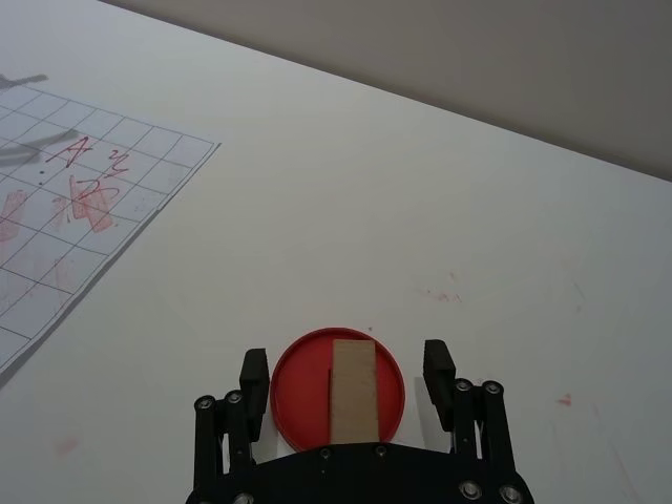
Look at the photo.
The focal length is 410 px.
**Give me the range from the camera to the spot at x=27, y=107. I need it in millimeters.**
311 millimeters

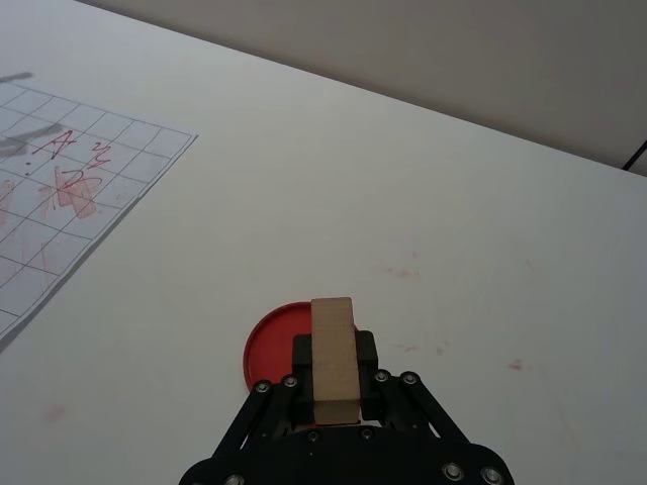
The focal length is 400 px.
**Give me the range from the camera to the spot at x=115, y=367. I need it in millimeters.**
201 millimeters

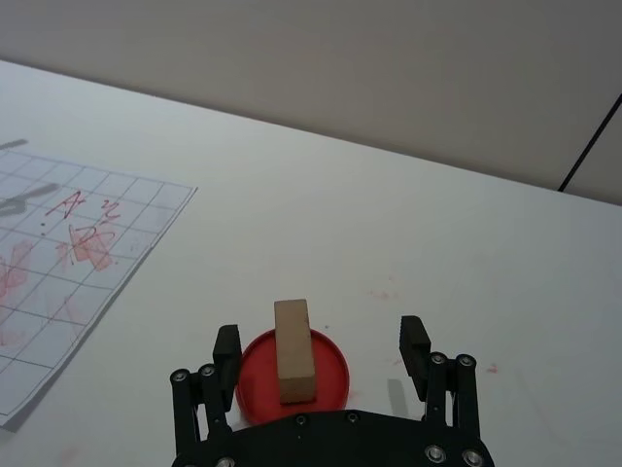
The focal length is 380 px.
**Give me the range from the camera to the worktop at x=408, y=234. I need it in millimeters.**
313 millimeters

